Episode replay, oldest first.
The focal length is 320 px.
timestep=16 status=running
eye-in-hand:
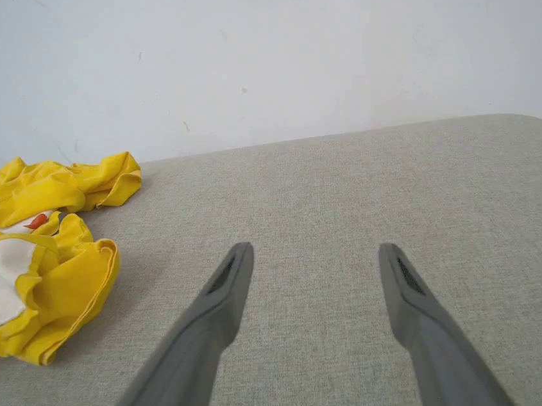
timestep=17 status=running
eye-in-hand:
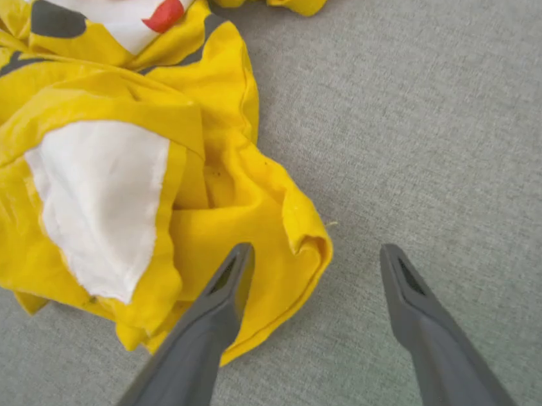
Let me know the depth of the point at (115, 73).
0.135m or so.

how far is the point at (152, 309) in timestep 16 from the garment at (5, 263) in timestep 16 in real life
About 0.095m.

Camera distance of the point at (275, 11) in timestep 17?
It's roughly 0.183m from the lens.

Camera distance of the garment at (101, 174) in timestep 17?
0.100m.

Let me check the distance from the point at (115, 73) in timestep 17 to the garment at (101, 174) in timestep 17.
About 0.057m.

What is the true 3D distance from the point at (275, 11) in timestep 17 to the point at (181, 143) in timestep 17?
Straight line: 0.116m.

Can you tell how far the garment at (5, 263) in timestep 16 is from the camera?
0.222m from the camera.

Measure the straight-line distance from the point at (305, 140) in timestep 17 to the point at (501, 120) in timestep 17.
I get 0.093m.

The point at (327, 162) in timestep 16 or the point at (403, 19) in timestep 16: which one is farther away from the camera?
That's the point at (403, 19) in timestep 16.

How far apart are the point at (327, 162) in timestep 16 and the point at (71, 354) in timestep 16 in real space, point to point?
About 0.280m, straight-line.

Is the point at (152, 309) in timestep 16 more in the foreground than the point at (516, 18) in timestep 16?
Yes.

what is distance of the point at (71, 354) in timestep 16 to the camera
It's 0.218m away.

